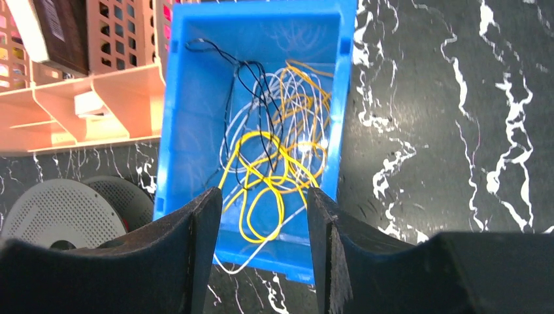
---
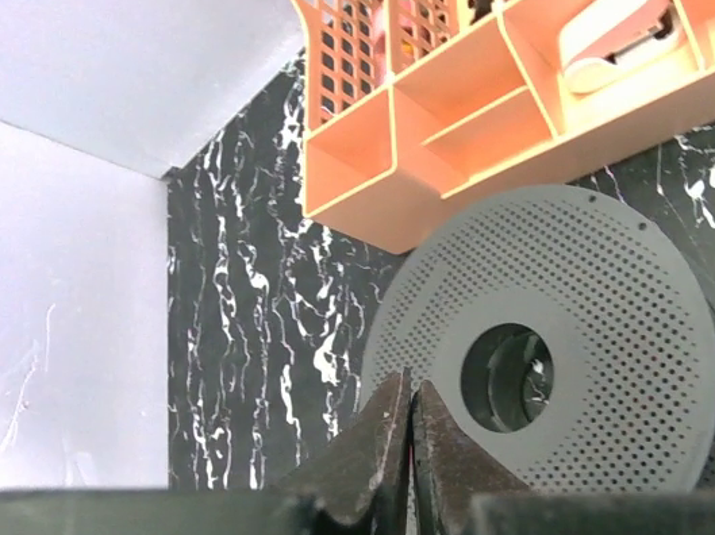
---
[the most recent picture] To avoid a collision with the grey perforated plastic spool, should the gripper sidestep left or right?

Left.

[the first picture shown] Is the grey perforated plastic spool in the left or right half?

Left.

